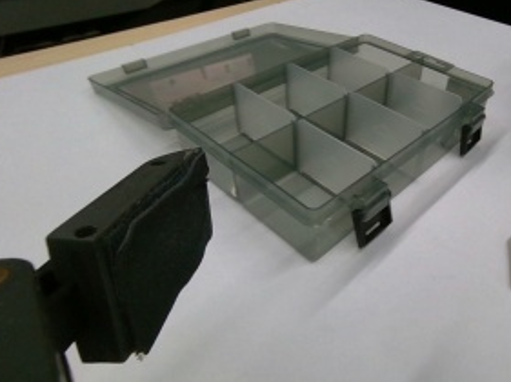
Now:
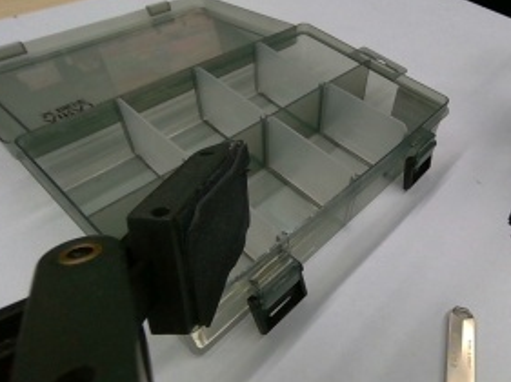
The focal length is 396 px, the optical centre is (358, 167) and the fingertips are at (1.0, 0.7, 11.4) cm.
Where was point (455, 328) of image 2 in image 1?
out of view
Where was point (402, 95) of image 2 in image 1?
[452, 84]
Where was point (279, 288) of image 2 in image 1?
[374, 206]
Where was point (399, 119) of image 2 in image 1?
[454, 93]
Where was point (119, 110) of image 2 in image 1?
[234, 94]
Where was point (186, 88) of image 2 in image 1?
[276, 82]
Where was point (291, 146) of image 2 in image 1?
[371, 113]
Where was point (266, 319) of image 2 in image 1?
[364, 234]
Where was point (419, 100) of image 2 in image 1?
[467, 87]
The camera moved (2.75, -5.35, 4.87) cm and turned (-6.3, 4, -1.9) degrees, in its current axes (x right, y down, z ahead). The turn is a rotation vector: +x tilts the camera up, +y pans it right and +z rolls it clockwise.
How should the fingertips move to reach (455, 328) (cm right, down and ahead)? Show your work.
Match in image 1: out of view, so can't triangulate
Estimated depth ~ 18.7 cm
Right of the camera = (x - centre x) * depth / focal length = (455 - 358) * 18.7 / 396 = 4.6 cm
Down from the camera = (y - centre y) * depth / focal length = (328 - 167) * 18.7 / 396 = 7.6 cm
From the fingertips = (right, down, depth) - fingertips = (4.6, 7.6, 18.7) - (1.0, 0.7, 11.4) = (3.6, 6.9, 7.3) cm
Between the fingers? no
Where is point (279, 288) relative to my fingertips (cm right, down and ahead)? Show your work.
Match in image 1: (374, 206)
Lens distortion: small
Without the rotation = (374, 206) rotated by (6.3, -4, 1.9) degrees = (346, 162)
Shift in y = 162 - 288 = -126 px
Pixels from centre = 162 - 167 = -5 px
Depth = (focal length * move down - pixels from centre * move ahead) / shift = (396 * (-5.35) - (-5) * 4.87) / (-126) = (-2118.6 - (-24.35)) / (-126) = -2094.25 / (-126) = 16.6 cm
Right of the camera = (x - centre x) * depth / focal length = (279 - 358) * 16.6 / 396 = -3.3 cm
Down from the camera = (y - centre y) * depth / focal length = (288 - 167) * 16.6 / 396 = 5.1 cm
From the fingertips = (right, down, depth) - fingertips = (-3.3, 5.1, 16.6) - (1.0, 0.7, 11.4) = (-4.3, 4.4, 5.2) cm
Between the fingers? no
